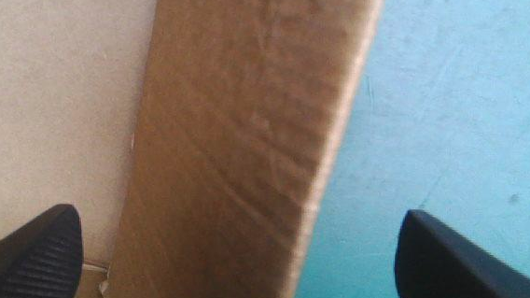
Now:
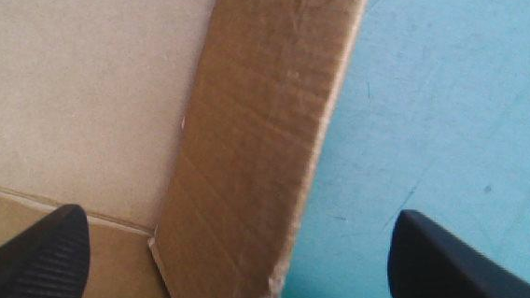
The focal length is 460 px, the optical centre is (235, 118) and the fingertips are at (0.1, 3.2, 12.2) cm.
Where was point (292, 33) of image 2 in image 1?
[257, 53]
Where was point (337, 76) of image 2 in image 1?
[331, 138]
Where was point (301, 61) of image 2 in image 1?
[272, 102]
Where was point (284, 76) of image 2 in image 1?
[247, 119]
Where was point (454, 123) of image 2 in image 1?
[476, 122]
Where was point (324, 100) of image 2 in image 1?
[310, 175]
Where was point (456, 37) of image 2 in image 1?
[481, 14]
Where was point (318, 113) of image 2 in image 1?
[301, 194]
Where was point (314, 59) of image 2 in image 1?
[293, 103]
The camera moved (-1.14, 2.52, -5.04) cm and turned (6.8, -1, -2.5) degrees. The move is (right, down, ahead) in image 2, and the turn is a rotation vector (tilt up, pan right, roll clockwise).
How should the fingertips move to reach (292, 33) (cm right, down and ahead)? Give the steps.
Same point in image 1: (257, 53)
Lens distortion: small
Without the rotation = (257, 53) rotated by (-6.8, 1, 2.5) degrees = (266, 109)
Disparity in y = 109 - 33 = 76 px
Pixels from centre = 109 - 118 = -9 px
Depth = (focal length × move down - pixels from centre × move ahead) / disparity = (460 × 2.52 - (-9) × (-5.04)) / 76 = (1159.2 - 45.36) / 76 = 1113.84 / 76 = 14.7 cm
Right of the camera = (x - centre x) × depth / focal length = (292 - 235) × 14.7 / 460 = 1.8 cm
Down from the camera = (y - centre y) × depth / focal length = (33 - 118) × 14.7 / 460 = -2.7 cm
Offset = (right, down, depth) - fingertips = (1.8, -2.7, 14.7) - (0.1, 3.2, 12.2) = (1.7, -5.9, 2.5) cm
Between the fingers? no
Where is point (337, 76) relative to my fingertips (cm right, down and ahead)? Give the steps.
Same point in image 1: (331, 138)
Lens distortion: small
Without the rotation = (331, 138) rotated by (-6.8, 1, 2.5) degrees = (339, 198)
Disparity in y = 198 - 76 = 122 px
Pixels from centre = 198 - 118 = 80 px
Depth = (focal length × move down - pixels from centre × move ahead) / disparity = (460 × 2.52 - 80 × (-5.04)) / 122 = (1159.2 - (-403.2)) / 122 = 1562.4 / 122 = 12.8 cm
Right of the camera = (x - centre x) × depth / focal length = (337 - 235) × 12.8 / 460 = 2.8 cm
Down from the camera = (y - centre y) × depth / focal length = (76 - 118) × 12.8 / 460 = -1.2 cm
Offset = (right, down, depth) - fingertips = (2.8, -1.2, 12.8) - (0.1, 3.2, 12.2) = (2.7, -4.4, 0.6) cm
Between the fingers? no
